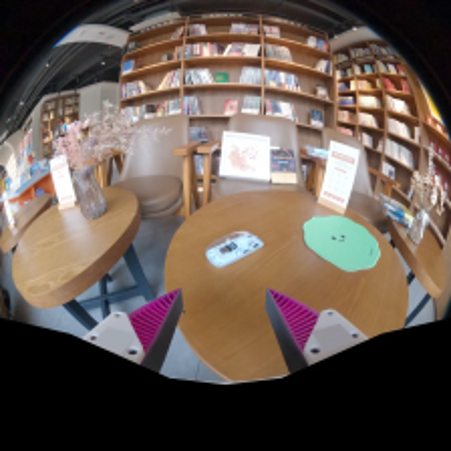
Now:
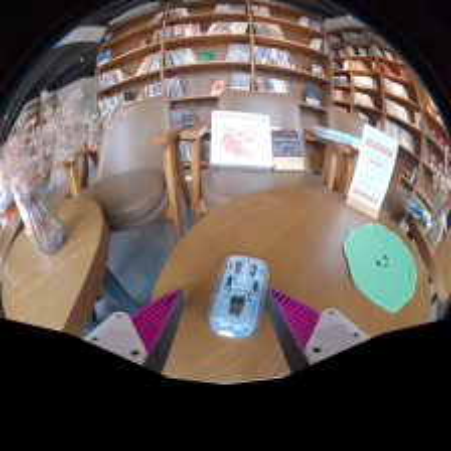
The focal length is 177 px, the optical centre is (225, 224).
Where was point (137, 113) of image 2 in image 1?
[160, 128]
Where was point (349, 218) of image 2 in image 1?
[317, 212]
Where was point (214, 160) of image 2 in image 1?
[222, 172]
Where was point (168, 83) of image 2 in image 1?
[187, 100]
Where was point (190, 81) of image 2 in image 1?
[206, 100]
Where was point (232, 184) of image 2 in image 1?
[234, 190]
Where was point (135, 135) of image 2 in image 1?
[158, 146]
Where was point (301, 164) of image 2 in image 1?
[294, 178]
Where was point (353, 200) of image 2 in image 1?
[323, 200]
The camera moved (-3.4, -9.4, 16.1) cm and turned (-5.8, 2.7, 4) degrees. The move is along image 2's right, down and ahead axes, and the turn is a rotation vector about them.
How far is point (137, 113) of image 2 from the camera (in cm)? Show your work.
Same point in image 1: (160, 128)
Lens distortion: too large to triangulate
Estimated depth ≈ 74.0 cm
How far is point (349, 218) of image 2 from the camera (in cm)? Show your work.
Same point in image 1: (317, 212)
Lens distortion: too large to triangulate
Estimated depth ≈ 32.9 cm
